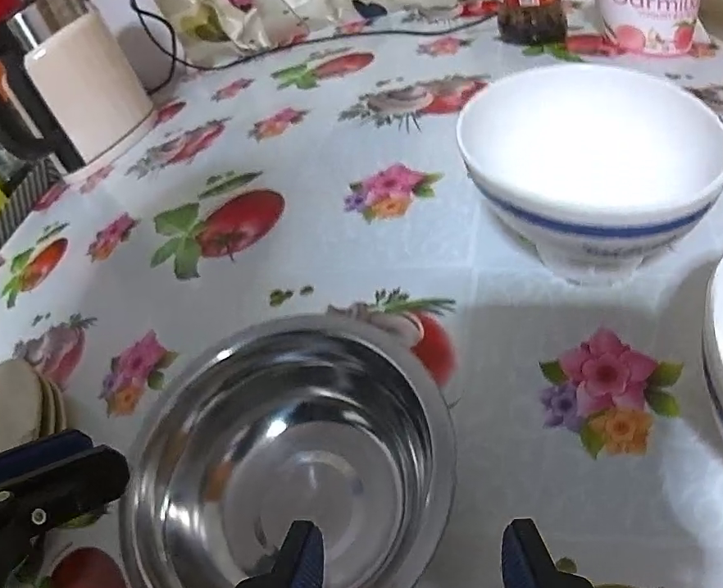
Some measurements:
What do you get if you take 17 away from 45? Taking 17 away from 45 leaves 28.
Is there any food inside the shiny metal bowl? No, it's empty.
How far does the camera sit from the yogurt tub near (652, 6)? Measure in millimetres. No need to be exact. Around 325 millimetres.
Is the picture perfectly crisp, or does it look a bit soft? It looks a bit soft, with fine details slightly smeared.
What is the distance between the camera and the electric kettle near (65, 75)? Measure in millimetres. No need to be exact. Looks like 456 millimetres.
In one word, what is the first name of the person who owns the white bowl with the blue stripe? Unknown
